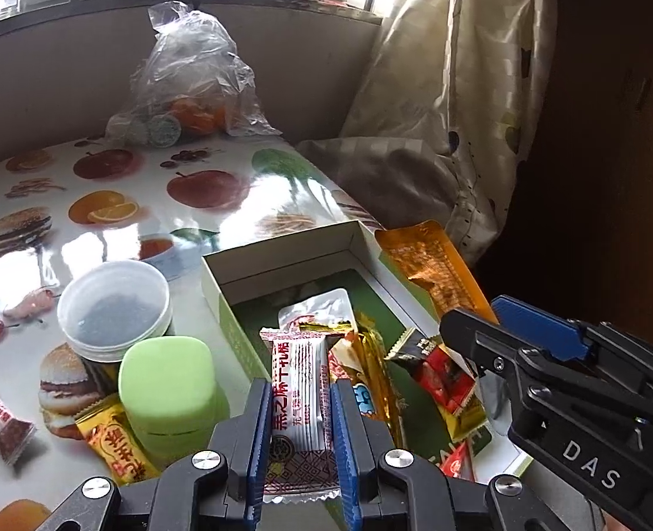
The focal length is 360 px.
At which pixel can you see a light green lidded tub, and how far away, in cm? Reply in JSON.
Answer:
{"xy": [168, 392], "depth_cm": 14.4}

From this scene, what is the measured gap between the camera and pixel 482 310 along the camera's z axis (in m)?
0.180

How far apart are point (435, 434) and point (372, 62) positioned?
2.231ft

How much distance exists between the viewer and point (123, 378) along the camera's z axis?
0.142m

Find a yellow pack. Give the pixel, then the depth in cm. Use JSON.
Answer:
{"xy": [118, 442], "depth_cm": 15.4}

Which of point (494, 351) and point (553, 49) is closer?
point (494, 351)

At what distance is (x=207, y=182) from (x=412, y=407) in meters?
0.317

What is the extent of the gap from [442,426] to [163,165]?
412mm

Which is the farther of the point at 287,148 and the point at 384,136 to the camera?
the point at 384,136

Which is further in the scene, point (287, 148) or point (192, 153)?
point (287, 148)

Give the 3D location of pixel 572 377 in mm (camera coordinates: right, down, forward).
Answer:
(84, 35, 98)

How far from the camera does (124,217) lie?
1.047ft

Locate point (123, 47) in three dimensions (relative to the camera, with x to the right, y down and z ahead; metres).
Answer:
(-0.298, -0.345, 0.417)

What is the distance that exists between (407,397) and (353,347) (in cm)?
6.1

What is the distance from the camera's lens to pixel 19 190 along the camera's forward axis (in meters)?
0.319

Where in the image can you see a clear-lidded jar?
[115,309]

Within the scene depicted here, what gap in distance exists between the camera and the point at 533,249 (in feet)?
2.741

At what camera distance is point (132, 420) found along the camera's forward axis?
0.139 metres

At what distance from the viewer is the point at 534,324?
162mm

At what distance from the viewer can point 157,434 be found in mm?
142

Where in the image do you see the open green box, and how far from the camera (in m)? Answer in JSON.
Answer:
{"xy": [289, 268], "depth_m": 0.304}
